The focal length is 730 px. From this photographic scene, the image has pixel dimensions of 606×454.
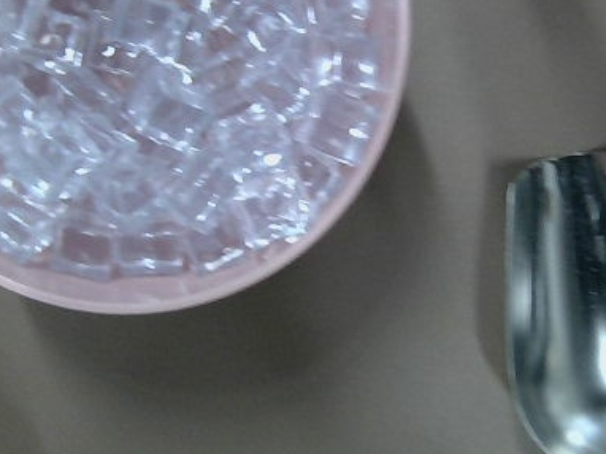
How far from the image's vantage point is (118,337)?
0.361 metres

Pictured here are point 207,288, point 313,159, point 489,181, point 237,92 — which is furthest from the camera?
point 489,181

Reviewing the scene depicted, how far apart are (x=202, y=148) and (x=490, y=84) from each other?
14.0cm

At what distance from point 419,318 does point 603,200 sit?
0.326 feet

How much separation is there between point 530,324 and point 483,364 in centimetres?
4.3

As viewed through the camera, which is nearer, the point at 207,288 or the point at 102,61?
the point at 207,288

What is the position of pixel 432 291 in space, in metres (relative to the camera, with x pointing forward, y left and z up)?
(0.344, -0.061, -0.030)

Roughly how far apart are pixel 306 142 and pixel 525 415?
5.64 inches

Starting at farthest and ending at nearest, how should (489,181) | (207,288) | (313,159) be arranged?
1. (489,181)
2. (313,159)
3. (207,288)

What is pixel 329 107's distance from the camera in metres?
0.285

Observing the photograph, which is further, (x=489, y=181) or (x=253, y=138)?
(x=489, y=181)

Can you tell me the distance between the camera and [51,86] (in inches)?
12.17

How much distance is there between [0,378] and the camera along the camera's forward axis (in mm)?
367

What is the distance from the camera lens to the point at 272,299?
13.90 inches

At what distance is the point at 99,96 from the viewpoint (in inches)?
12.21

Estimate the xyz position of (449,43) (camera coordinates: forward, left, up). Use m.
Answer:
(0.347, -0.069, 0.087)

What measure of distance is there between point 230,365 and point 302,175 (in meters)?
0.117

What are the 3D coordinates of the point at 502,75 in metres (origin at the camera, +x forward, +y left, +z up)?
(0.344, -0.094, 0.072)

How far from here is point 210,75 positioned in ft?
1.014

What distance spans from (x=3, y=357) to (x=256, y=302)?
125mm

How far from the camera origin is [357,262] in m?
0.348

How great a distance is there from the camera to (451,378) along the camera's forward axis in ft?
1.119

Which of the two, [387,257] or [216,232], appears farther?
[387,257]
